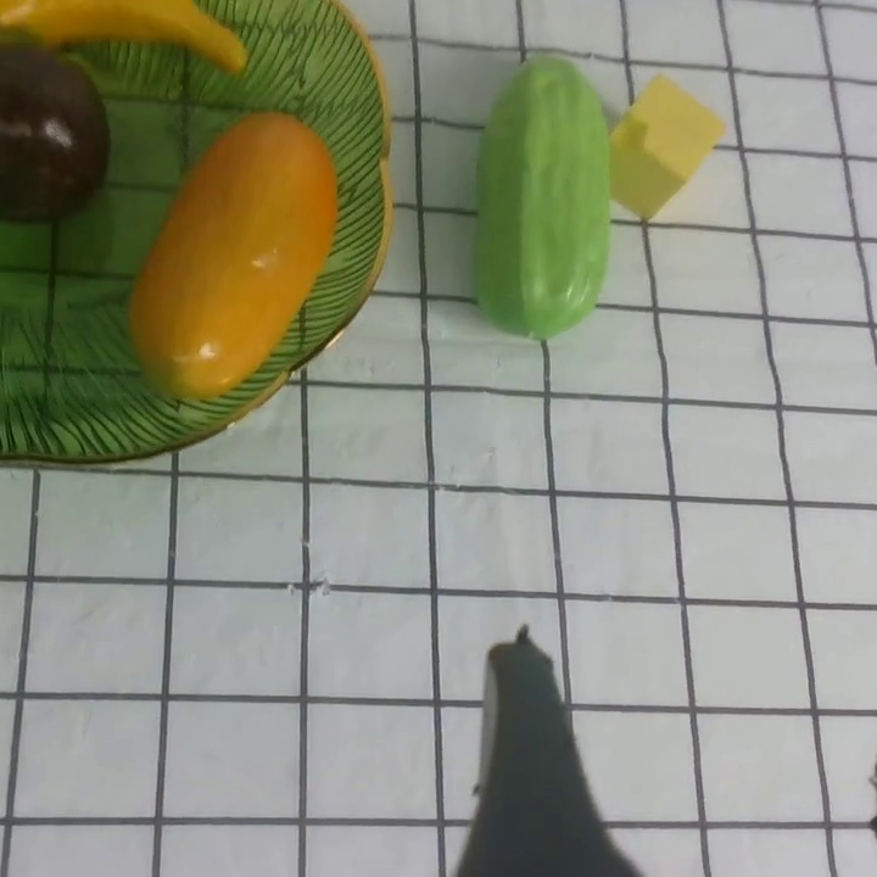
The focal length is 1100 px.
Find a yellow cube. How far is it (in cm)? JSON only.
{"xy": [659, 144], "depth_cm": 44.1}
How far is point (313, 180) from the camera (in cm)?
38.9
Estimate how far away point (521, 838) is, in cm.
7.9
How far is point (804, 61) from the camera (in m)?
0.507
